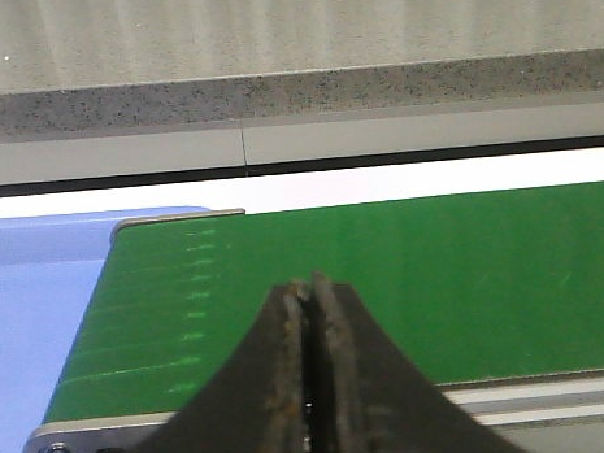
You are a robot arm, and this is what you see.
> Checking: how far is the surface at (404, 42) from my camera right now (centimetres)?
around 57.6cm
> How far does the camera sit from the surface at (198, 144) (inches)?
around 22.1in
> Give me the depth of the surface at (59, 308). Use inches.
around 16.5in
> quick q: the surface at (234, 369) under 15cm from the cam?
yes
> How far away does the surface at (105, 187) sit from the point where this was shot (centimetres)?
around 57.9cm
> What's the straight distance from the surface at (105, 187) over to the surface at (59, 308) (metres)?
around 0.184m
